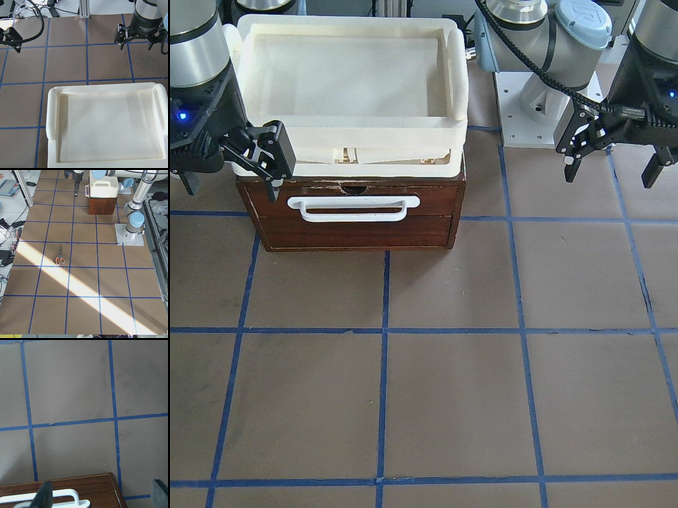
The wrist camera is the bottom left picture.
Please compute the straight-line distance between the surface at x=151, y=491 and the handle located at x=63, y=493. (Unit: cm) A rough figure will do. Answer: 29 cm
How far are the surface at x=133, y=367 and the surface at x=17, y=477 from each other? (Unit: cm) A rough figure will do. Answer: 46 cm
the camera and the surface at x=151, y=491 more than 30 cm apart? Yes or no? Answer: Yes
